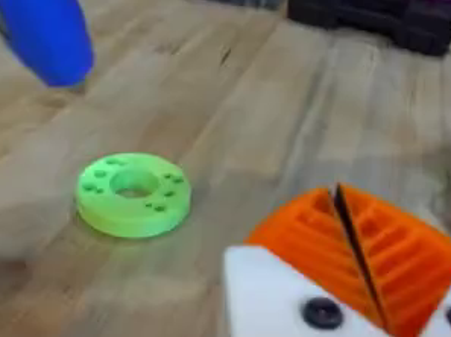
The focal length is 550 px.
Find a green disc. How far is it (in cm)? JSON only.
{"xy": [134, 190], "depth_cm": 44.8}
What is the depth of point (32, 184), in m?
0.445
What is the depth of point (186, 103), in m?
0.578
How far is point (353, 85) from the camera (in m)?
0.656
